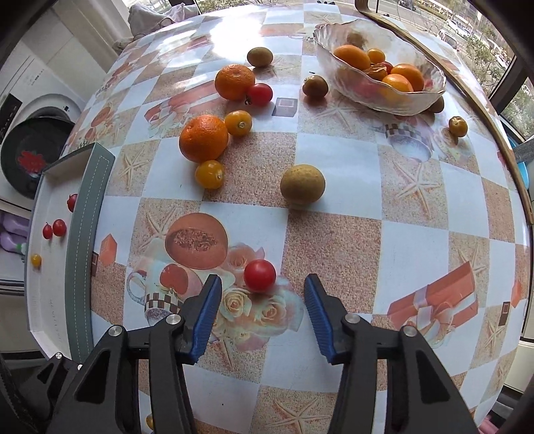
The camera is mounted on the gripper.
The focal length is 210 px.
[request] Compared with 2 inches, is the dull tan round fruit near <303, 184> wider? Format: JSON
[reply] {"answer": false}
[request] Is the plain round red cherry tomato near <260, 273> more than 0.3 inches wide from edge to edge? Format: JSON
[reply] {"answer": true}
[request] Assuming the plain round red cherry tomato near <260, 273> stays put, should the dull tan round fruit near <303, 184> be carried down or up in the picture to reach it? Format: JSON
[reply] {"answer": "down"}
